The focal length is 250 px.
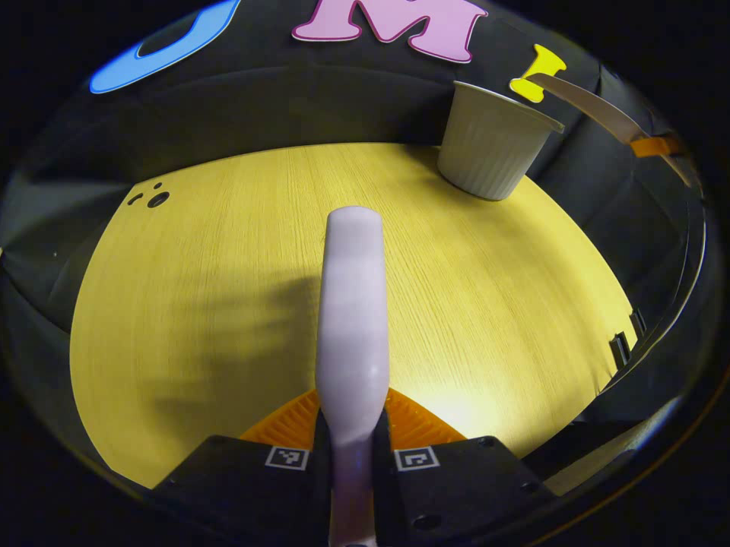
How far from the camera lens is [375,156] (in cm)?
44.8

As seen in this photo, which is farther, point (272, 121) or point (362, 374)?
point (272, 121)

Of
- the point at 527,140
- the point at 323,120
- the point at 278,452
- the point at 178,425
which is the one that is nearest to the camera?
the point at 278,452

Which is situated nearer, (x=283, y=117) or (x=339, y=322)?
(x=339, y=322)

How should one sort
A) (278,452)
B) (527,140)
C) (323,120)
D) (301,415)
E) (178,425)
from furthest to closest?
(323,120), (527,140), (178,425), (301,415), (278,452)

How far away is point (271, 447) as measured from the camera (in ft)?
0.210

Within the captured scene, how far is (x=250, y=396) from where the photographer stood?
177 mm

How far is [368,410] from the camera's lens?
0.095 meters

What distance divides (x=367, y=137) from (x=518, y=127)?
1.042 ft

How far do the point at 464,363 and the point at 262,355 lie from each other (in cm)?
20.2

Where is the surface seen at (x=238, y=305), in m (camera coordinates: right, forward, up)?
(-0.134, 0.231, -0.038)

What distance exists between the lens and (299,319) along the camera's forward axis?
232mm

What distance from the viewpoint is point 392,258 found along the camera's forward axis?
0.295 meters

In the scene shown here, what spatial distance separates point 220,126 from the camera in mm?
304

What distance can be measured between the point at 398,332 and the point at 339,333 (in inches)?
5.53

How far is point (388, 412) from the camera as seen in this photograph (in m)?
0.104

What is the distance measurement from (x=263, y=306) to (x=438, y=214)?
29.0cm

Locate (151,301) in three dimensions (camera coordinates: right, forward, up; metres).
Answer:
(-0.258, 0.210, -0.038)

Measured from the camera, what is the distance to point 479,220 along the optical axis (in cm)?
36.5

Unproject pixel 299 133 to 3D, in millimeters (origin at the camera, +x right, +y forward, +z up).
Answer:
(-123, 396, 318)

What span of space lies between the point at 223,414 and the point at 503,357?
29.5 cm

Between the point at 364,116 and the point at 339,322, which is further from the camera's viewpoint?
the point at 364,116

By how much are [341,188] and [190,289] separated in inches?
10.98
